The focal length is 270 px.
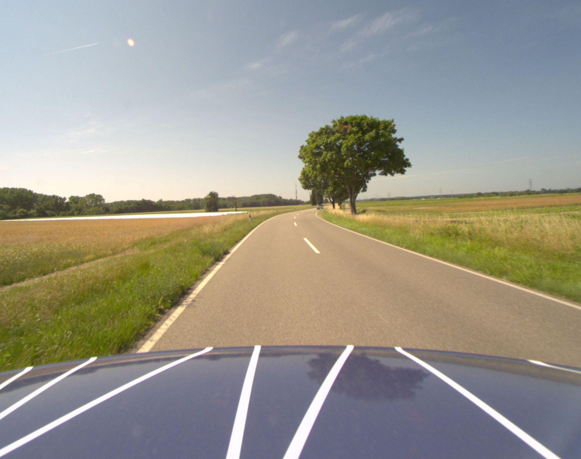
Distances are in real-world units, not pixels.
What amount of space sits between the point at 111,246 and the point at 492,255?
16681 millimetres

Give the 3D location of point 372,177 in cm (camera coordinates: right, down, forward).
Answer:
(814, -532, 2861)

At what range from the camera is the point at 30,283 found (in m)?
8.59

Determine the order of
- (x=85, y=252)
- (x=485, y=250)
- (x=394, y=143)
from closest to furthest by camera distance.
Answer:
(x=485, y=250)
(x=85, y=252)
(x=394, y=143)

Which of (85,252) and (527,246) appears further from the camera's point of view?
(85,252)

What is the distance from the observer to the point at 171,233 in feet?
71.9

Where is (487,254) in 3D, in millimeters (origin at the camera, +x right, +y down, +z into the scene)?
(5041, 614, 7860)

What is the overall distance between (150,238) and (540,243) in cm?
1910

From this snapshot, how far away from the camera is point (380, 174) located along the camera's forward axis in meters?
31.6

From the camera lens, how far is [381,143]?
30.3 metres

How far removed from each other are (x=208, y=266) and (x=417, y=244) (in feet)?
22.2

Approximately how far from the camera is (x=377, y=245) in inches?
439

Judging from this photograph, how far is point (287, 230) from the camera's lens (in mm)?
17343

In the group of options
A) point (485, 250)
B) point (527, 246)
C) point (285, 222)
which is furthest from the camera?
point (285, 222)

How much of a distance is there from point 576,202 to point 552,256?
208 ft

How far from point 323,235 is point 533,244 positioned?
27.7ft

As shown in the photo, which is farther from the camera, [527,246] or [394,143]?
[394,143]

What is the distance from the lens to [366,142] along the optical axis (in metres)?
26.7

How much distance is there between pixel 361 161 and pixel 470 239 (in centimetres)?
1729

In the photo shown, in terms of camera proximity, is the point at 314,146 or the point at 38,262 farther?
the point at 314,146

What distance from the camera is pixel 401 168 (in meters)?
28.7

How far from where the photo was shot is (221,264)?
308 inches

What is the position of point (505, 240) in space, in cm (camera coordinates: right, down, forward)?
(618, 28, 886)
